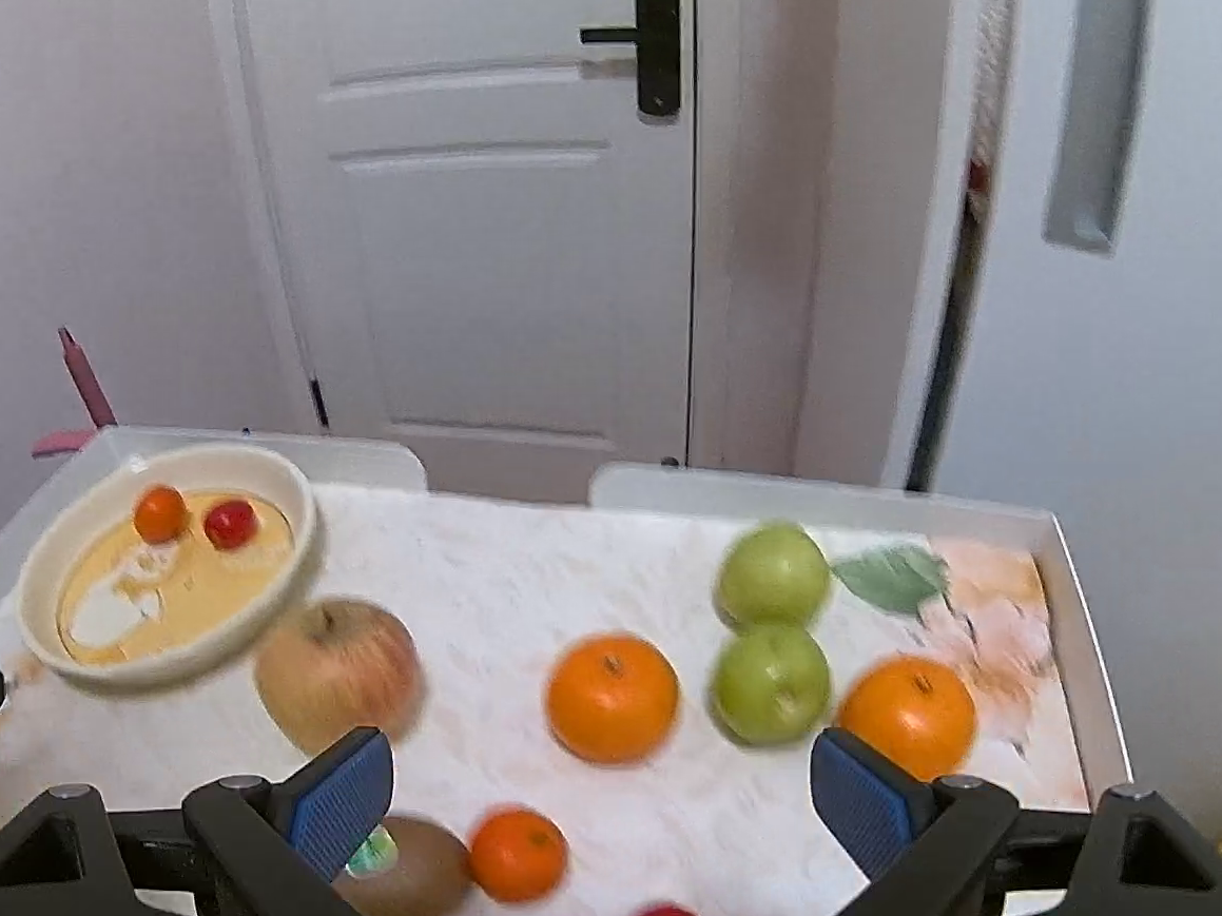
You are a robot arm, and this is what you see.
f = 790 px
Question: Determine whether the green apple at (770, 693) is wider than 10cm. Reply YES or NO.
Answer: NO

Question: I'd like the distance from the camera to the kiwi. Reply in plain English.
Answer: The depth of the kiwi is 26.8cm.

